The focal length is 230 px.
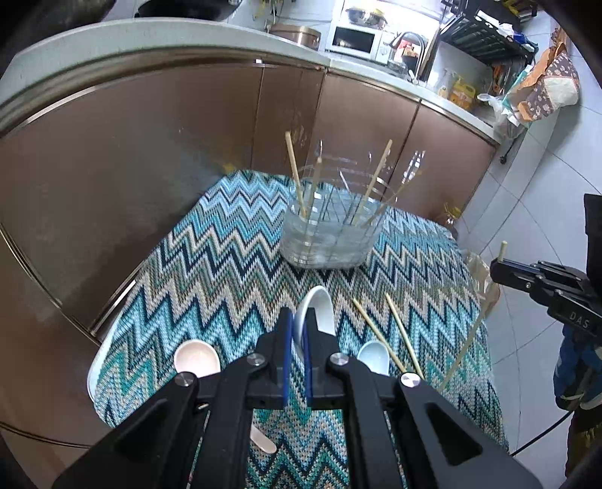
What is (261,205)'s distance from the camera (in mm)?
440

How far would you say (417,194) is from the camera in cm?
104.9

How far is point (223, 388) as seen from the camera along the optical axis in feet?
0.206

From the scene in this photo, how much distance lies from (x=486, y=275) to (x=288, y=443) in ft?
3.339

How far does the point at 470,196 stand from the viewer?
92.1cm

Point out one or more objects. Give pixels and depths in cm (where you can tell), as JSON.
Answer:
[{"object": "pinkish spoon", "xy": [198, 358], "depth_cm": 21.1}, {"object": "white ceramic spoon", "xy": [315, 309]}, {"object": "zigzag cloth", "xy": [211, 263], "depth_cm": 32.1}, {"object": "light blue spoon", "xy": [373, 356], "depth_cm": 24.8}]

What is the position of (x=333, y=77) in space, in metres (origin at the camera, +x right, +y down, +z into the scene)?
(0.165, -0.797, 0.819)

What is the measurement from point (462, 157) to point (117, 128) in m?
1.228

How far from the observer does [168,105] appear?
24.3 cm

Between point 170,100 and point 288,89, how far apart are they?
47.8 cm

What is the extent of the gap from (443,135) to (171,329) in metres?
1.180

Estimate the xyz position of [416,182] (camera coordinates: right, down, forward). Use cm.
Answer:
(59.6, -35.2, 101.4)

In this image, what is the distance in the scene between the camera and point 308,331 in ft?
0.318

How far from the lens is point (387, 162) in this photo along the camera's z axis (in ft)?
3.308

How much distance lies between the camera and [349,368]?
74mm

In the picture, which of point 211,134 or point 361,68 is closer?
point 211,134

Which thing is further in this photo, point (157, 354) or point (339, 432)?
point (157, 354)
